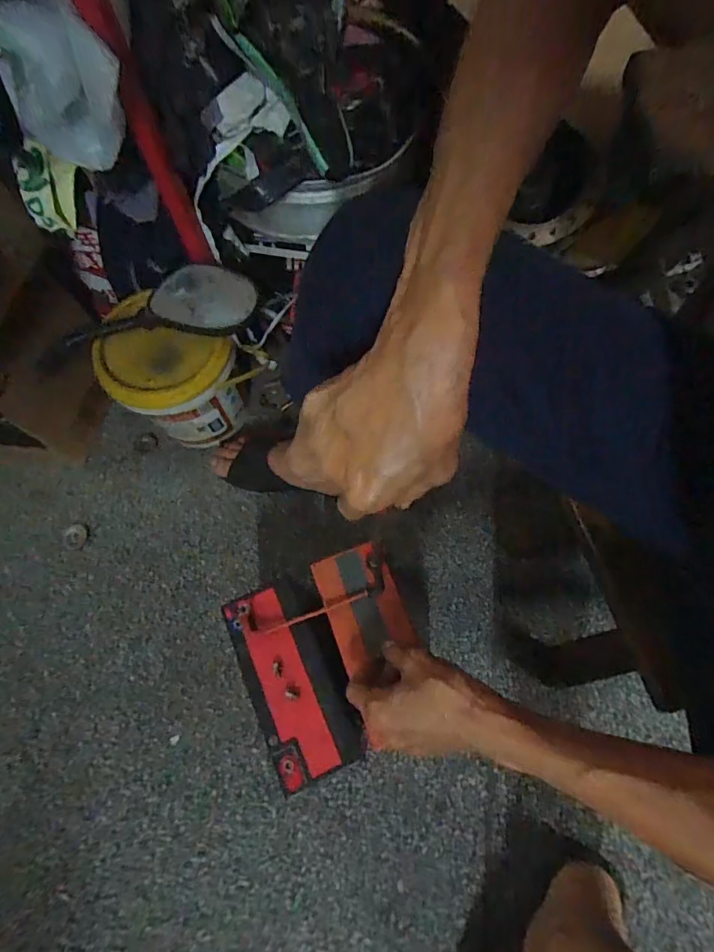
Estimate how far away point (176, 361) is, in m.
0.565
